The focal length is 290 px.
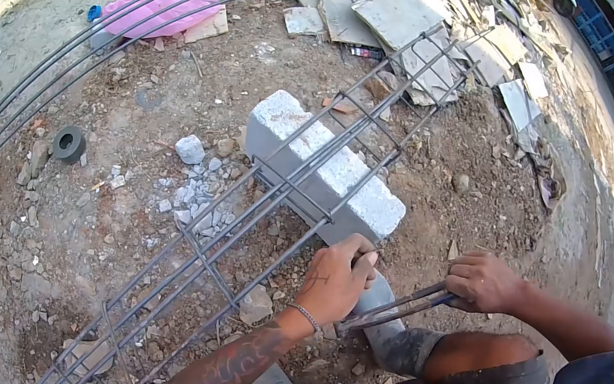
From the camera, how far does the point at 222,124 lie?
0.617m

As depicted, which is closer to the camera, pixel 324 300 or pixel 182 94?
pixel 324 300

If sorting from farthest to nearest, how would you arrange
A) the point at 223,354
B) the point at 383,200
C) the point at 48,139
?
the point at 48,139 → the point at 383,200 → the point at 223,354

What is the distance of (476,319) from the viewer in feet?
2.096

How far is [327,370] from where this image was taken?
1.680ft

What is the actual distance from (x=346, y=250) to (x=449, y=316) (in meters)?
0.511

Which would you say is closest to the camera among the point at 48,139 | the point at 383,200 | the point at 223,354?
the point at 223,354

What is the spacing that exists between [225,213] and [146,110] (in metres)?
0.326

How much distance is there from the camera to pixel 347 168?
43.1 cm

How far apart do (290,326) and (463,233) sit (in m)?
0.620

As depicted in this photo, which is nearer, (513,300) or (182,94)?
(513,300)

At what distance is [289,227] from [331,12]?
62.7cm

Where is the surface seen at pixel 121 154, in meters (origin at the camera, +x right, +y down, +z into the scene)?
(-0.417, -0.096, 0.544)

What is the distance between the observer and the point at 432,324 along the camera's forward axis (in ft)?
2.016

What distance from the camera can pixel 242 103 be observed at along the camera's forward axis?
63.5 cm

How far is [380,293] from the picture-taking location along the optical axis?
0.543 meters

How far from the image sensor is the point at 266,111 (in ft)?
1.398

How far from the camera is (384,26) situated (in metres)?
0.702

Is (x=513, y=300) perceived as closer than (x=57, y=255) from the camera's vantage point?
Yes

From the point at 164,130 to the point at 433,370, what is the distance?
68.6cm

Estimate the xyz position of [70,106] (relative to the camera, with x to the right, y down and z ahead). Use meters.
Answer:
(-0.614, -0.250, 0.537)

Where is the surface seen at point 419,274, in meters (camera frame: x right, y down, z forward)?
(0.273, 0.192, 0.628)

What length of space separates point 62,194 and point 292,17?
0.762 metres
